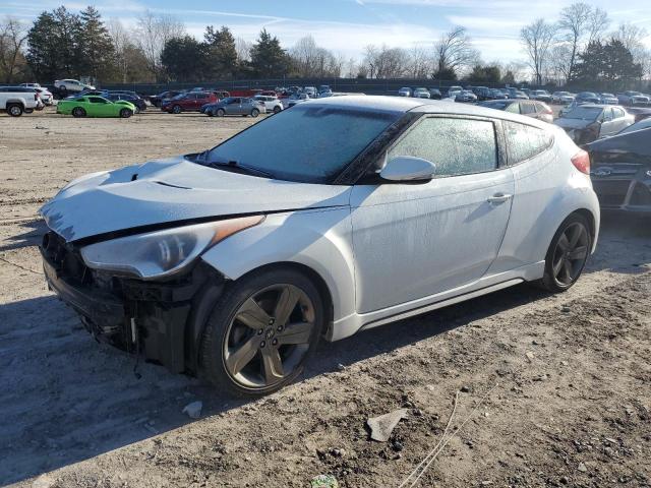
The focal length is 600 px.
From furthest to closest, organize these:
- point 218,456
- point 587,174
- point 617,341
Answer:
point 587,174 > point 617,341 > point 218,456

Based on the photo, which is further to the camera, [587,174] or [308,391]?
[587,174]

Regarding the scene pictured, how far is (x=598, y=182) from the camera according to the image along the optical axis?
795 centimetres

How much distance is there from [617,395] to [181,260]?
2746 mm

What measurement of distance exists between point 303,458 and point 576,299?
3.38 meters

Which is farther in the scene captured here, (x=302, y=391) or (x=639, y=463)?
(x=302, y=391)

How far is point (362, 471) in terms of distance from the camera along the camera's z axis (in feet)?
9.52

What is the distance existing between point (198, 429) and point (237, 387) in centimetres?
30

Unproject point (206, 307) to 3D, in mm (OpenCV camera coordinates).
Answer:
(-616, 331, 3141)

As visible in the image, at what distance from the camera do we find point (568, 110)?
2091 centimetres

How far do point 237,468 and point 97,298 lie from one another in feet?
3.71

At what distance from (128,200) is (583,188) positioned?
3.85m

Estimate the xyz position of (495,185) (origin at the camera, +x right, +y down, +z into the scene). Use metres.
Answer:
(1.26, -0.43, 4.47)

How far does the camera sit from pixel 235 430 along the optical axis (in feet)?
10.5

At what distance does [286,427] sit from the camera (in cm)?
326

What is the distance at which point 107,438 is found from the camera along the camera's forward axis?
10.2ft

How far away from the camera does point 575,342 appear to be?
4484 mm

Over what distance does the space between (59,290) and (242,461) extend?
1.49 metres

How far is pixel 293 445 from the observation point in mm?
3090

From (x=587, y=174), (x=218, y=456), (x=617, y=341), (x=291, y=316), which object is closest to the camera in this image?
(x=218, y=456)

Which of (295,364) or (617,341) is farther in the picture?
(617,341)

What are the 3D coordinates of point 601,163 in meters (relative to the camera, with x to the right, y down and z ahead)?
(3.76, -1.10, 8.23)

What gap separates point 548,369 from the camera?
404cm
